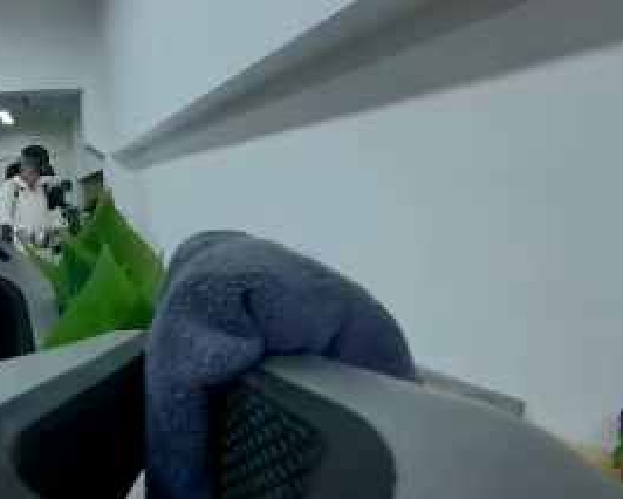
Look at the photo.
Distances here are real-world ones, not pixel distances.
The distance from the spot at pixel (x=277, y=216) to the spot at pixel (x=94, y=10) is 2.708 meters.
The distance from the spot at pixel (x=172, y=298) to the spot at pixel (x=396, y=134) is 0.701 meters.
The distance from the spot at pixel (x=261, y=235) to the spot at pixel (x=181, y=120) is 0.594 meters.
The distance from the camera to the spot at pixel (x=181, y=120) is 1.299 meters.
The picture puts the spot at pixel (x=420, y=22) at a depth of 0.586 meters.
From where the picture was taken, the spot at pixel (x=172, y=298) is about 0.082 meters away.
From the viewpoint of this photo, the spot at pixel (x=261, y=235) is 1.197 meters away.
